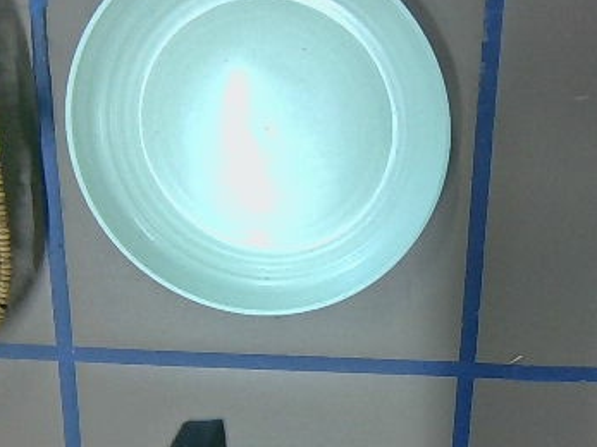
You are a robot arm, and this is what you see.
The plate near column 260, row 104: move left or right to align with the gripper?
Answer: Right
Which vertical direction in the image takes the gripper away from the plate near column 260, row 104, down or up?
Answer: Down
